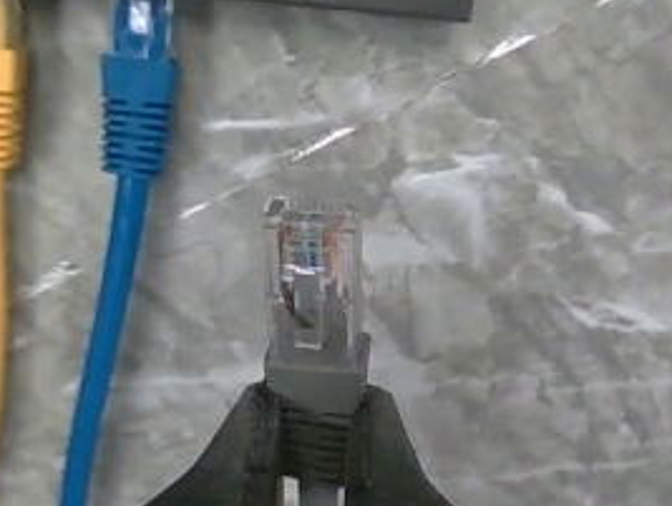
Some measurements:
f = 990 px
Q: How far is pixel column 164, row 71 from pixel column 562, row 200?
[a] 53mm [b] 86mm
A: [b] 86mm
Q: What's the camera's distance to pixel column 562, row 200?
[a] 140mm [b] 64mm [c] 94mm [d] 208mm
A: [d] 208mm
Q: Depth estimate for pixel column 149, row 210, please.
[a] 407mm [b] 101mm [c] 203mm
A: [c] 203mm
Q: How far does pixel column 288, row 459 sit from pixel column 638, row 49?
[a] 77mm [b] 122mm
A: [b] 122mm
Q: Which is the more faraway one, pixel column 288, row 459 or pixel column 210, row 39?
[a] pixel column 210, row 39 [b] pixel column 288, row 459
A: [a] pixel column 210, row 39
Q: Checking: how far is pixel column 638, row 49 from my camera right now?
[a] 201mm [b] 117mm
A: [a] 201mm
